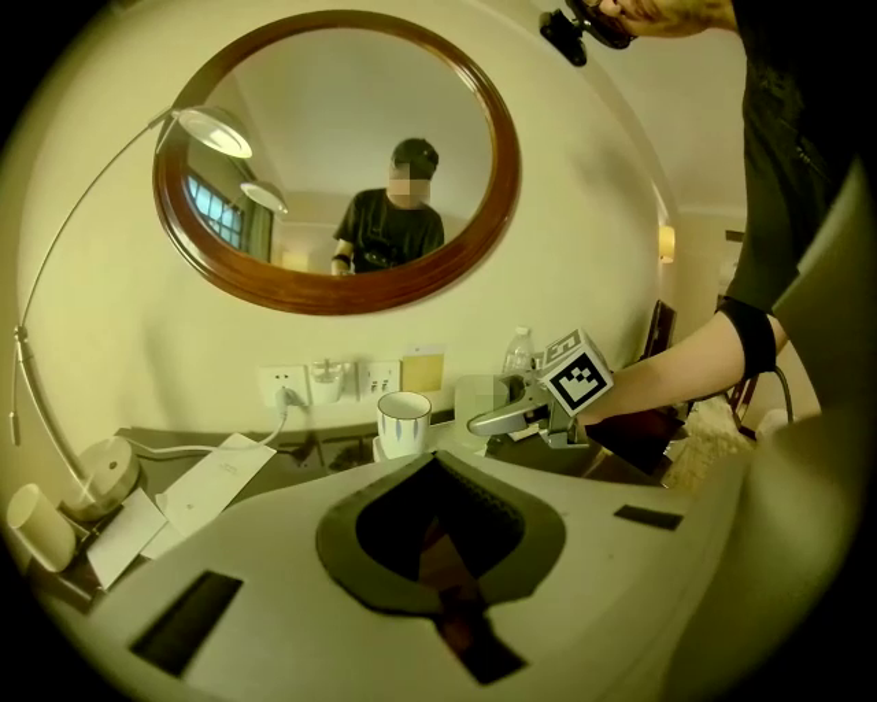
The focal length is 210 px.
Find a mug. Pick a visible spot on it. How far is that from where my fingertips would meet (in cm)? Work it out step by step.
Where the fingertips would meet: at (445, 443), depth ≈ 11.0 cm
Mug: at (404, 420), depth ≈ 25.9 cm
Ahead = object depth - fingertip depth = 25.9 - 11.0 = 14.9 cm
Right of the fingertips ≈ -4.1 cm
Down from the fingertips ≈ 4.0 cm
Straight-line distance = √(ahead² + right² + down²) = √(14.9² + (-4.1)² + 4.0²) = 16.0 cm
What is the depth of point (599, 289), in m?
0.728
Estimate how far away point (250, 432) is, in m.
0.336
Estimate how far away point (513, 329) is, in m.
0.555
